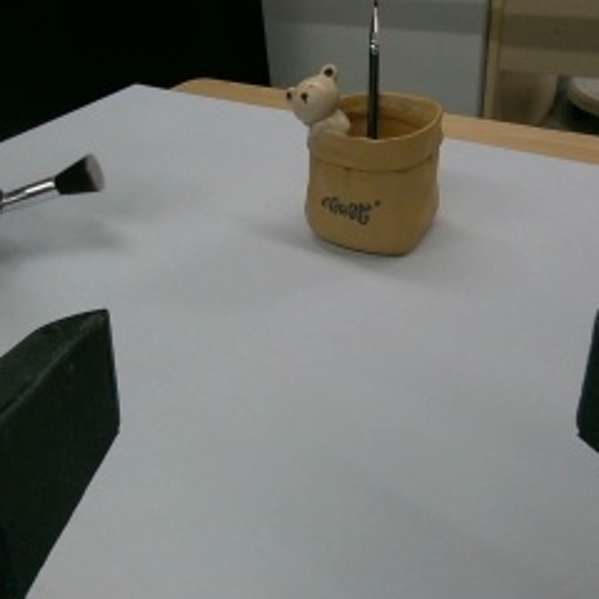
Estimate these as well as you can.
> Before the grasp: does the pot fit within a 10 centimetres grip aperture? Yes or no?
Yes
> i need the depth for the pot
Round it.
30 centimetres
